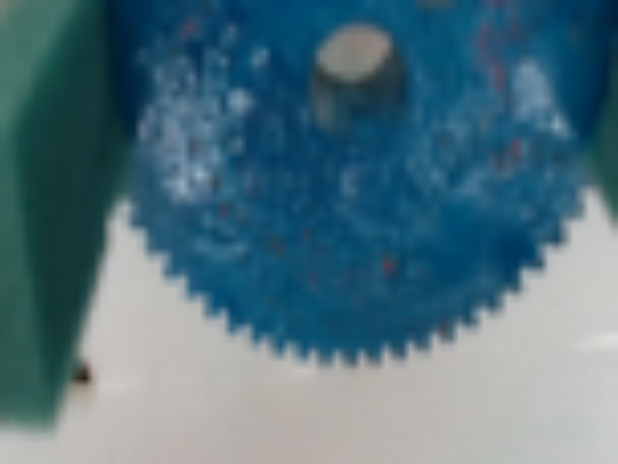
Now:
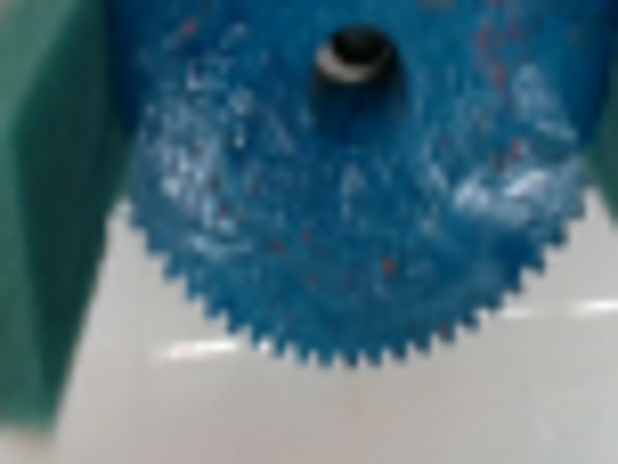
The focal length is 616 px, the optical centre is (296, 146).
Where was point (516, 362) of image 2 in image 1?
[516, 349]
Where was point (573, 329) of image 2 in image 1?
[571, 315]
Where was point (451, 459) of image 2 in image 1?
[454, 446]
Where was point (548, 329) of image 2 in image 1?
[547, 316]
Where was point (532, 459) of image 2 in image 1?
[533, 444]
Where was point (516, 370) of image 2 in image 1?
[516, 357]
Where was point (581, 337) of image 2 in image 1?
[579, 323]
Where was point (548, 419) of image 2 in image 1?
[548, 404]
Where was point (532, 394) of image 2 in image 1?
[532, 380]
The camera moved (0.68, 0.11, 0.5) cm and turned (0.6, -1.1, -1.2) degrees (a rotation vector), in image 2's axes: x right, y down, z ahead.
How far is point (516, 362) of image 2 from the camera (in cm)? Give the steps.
Same point in image 1: (516, 349)
Lens distortion: too large to triangulate
Depth ≈ 37.2 cm
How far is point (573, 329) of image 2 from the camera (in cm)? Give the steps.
Same point in image 1: (571, 315)
Lens distortion: too large to triangulate
Depth ≈ 36.6 cm
